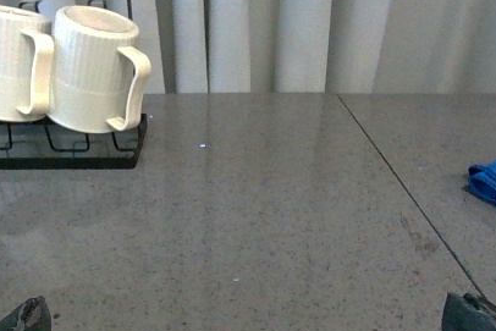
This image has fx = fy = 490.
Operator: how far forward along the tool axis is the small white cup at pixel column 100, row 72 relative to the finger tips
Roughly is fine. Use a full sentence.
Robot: The fingertips would draw level with the small white cup at pixel column 100, row 72 after a forward move of 36 centimeters.
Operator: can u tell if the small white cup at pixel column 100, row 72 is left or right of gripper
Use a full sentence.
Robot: With the gripper as reference, the small white cup at pixel column 100, row 72 sits to the left.
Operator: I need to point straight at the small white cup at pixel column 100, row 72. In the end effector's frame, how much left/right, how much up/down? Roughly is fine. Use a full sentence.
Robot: To center the small white cup at pixel column 100, row 72 on the tool axis, the gripper moves 9 centimeters left and 5 centimeters down.
